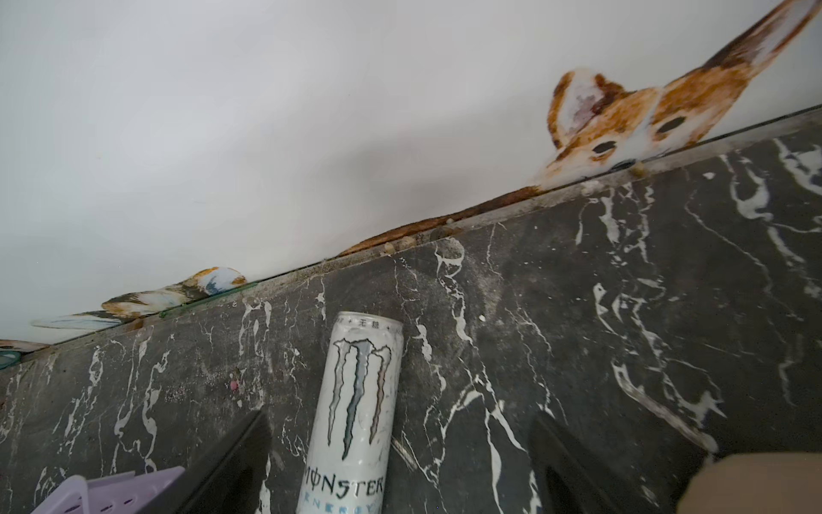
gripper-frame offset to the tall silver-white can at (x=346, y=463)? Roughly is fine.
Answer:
Left 36 millimetres, down 115 millimetres and forward 55 millimetres.
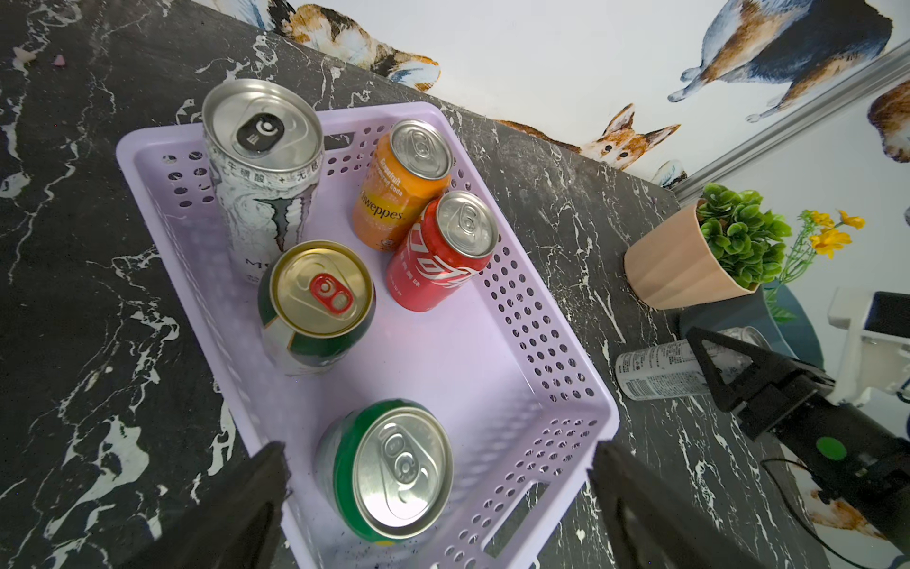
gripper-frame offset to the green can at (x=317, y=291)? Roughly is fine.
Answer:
Left 70 millimetres, up 2 millimetres and forward 91 millimetres.
